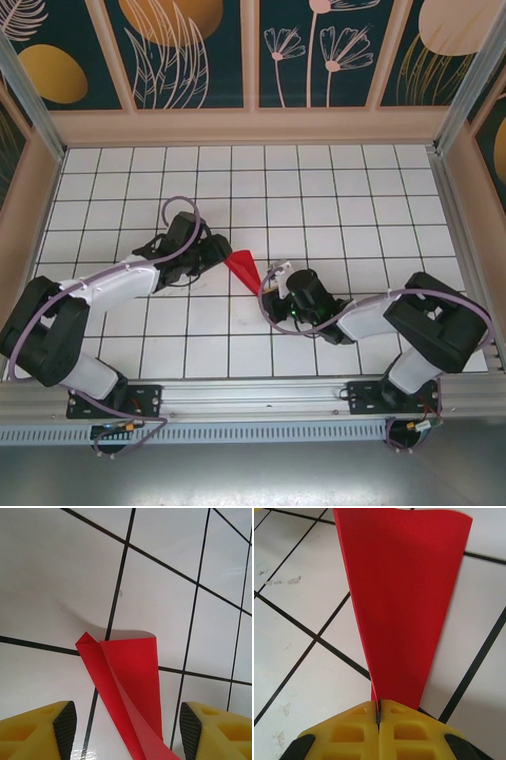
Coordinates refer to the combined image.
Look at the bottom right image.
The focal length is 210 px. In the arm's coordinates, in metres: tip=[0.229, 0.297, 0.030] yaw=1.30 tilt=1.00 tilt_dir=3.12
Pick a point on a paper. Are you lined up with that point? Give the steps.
Paper: pixel (404, 602)
Going straight down, the gripper lands at: (393, 718)
Error right in the picture ~ 0.014 m
Error up in the picture ~ 0.066 m
Picture right, in the arm's axes = (cos(yaw), sin(yaw)) = (cos(1.30), sin(1.30)) = (0.267, 0.964)
Picture up, in the arm's axes = (-sin(yaw), cos(yaw)) = (-0.964, 0.267)
Move = error right * picture right + error up * picture up = 0.014 * (0.267, 0.964) + 0.066 * (-0.964, 0.267) = (-0.060, 0.031) m
New position = tip + move = (0.229, 0.297) + (-0.060, 0.031) = (0.169, 0.328) m
Length of the move = sqrt((-0.060)**2 + 0.031**2) = 0.068 m
Lined up (within 0.02 m)? 0.068 >= 0.02, so no
